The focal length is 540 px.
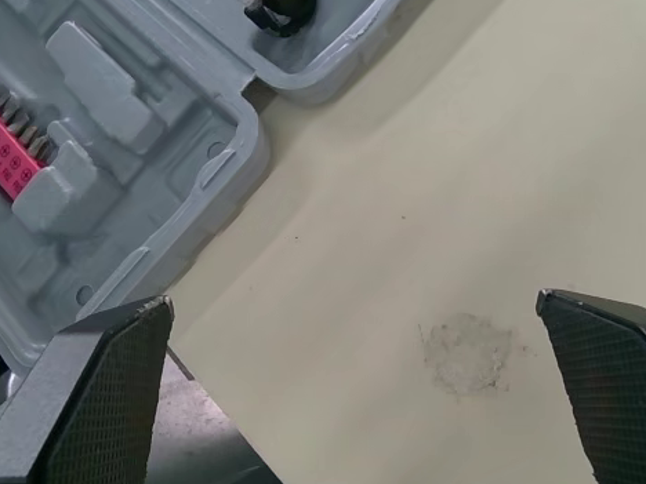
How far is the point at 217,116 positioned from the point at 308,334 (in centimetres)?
8.3

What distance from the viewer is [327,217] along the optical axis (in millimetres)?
184

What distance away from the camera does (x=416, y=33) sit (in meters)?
0.189

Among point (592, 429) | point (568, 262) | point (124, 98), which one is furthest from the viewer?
point (124, 98)

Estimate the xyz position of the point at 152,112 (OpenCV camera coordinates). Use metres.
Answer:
(-0.061, -0.046, 0.191)

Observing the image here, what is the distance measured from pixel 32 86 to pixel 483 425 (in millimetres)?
215

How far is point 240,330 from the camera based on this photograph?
181 millimetres

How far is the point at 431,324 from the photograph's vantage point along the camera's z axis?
0.169 metres

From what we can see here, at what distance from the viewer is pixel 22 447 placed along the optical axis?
55 mm

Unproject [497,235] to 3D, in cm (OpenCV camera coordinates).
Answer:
(5.4, -0.2, 17.0)

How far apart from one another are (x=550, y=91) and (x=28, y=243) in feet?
0.632

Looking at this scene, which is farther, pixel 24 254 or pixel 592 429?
pixel 24 254

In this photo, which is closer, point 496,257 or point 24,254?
point 496,257

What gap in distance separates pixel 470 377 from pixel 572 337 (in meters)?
0.075

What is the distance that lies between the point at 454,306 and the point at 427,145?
0.054m

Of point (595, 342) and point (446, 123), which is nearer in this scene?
point (595, 342)

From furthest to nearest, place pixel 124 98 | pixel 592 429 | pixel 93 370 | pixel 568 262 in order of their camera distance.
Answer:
1. pixel 124 98
2. pixel 568 262
3. pixel 592 429
4. pixel 93 370

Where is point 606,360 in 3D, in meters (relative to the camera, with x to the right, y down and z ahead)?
(0.042, 0.018, 0.082)

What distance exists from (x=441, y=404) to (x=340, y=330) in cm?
3.8

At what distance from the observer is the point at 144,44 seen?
205 millimetres

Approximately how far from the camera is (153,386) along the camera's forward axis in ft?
0.289

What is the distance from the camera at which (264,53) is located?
0.191 metres

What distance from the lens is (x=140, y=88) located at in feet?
0.656
